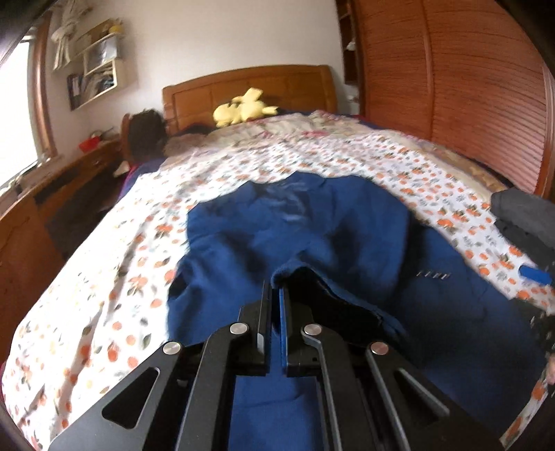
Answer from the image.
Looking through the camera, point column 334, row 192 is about 49 centimeters away.
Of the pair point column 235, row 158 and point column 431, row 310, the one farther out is point column 235, row 158.
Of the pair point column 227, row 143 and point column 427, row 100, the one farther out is point column 227, row 143.
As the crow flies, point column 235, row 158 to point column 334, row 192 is 52 centimeters.
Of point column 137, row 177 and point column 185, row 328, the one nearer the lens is point column 185, row 328.
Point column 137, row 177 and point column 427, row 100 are 155 centimeters apart.
